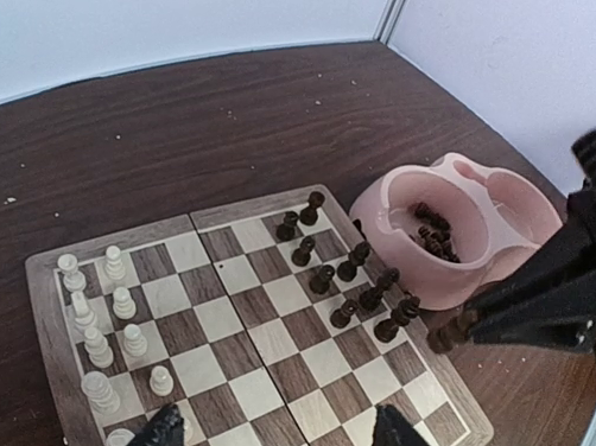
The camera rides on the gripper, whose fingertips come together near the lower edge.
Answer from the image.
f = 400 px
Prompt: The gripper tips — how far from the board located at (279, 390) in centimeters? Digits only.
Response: 17.6

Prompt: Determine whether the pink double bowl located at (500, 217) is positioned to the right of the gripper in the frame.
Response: yes

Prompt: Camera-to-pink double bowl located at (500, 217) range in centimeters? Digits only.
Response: 39.7

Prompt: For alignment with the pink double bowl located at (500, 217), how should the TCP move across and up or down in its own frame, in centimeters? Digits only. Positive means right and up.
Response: (24.6, -7.6)

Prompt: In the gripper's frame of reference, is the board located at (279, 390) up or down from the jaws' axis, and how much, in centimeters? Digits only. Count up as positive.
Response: -12.6

